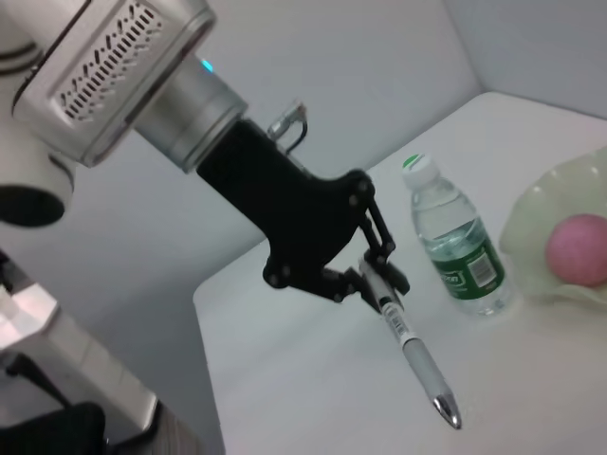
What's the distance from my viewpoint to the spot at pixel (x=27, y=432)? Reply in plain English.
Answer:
The spot at pixel (x=27, y=432) is at a depth of 1588 millimetres.
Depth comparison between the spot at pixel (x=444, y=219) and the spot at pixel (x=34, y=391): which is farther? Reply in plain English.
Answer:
Comparing the spot at pixel (x=34, y=391) and the spot at pixel (x=444, y=219), the more distant object is the spot at pixel (x=34, y=391).
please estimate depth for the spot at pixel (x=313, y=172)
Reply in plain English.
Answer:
The camera sees the spot at pixel (x=313, y=172) at a depth of 948 millimetres.
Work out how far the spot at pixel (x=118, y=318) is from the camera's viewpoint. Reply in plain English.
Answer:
Measured from the camera, the spot at pixel (x=118, y=318) is 942 millimetres away.
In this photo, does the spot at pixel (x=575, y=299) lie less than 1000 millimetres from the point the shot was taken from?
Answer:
Yes
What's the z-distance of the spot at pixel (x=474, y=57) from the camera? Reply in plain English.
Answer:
From the viewpoint of this photo, the spot at pixel (x=474, y=57) is 931 millimetres away.
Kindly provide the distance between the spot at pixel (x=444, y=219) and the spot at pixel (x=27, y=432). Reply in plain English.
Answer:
The Euclidean distance from the spot at pixel (x=444, y=219) to the spot at pixel (x=27, y=432) measures 1505 millimetres.
